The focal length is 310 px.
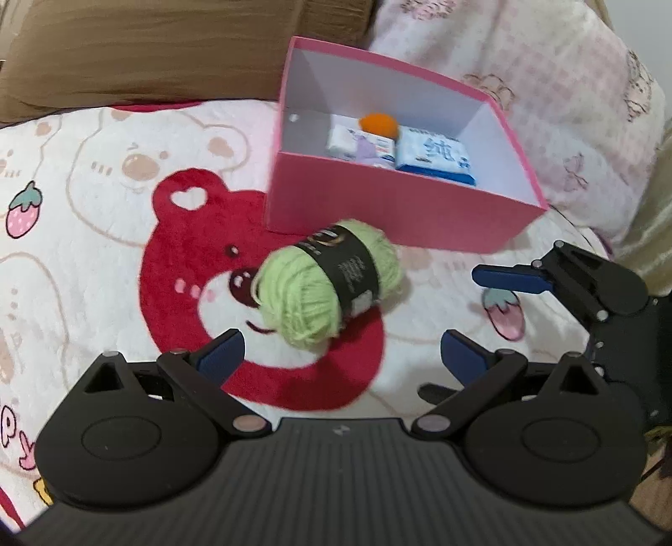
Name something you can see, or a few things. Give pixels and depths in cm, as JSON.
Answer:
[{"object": "light green yarn ball", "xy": [324, 283], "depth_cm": 21.3}, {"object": "pink box", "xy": [399, 219], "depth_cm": 29.0}, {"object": "pink floral quilt", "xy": [546, 84], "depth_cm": 35.4}]

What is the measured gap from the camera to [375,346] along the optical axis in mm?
273

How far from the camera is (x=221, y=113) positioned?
34.9cm

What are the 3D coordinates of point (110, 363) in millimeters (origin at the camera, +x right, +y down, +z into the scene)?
(-75, 34, 78)

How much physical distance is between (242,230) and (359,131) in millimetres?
194

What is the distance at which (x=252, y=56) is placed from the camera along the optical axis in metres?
0.322

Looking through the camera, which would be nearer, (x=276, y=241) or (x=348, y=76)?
(x=276, y=241)

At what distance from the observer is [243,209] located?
0.300 meters

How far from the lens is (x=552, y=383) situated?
6.7cm

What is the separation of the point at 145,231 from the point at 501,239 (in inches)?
15.21

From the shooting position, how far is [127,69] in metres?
0.281

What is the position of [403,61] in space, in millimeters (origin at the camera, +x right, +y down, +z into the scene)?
(80, -247, 329)

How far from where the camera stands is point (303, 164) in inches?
8.48

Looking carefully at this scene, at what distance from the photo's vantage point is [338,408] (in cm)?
23.5

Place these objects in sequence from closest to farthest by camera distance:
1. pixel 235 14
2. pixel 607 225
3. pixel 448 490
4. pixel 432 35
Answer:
pixel 448 490 → pixel 235 14 → pixel 432 35 → pixel 607 225

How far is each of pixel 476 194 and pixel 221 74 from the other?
0.333m

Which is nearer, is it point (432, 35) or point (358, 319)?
point (358, 319)

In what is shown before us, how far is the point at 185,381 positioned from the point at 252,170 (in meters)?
0.288
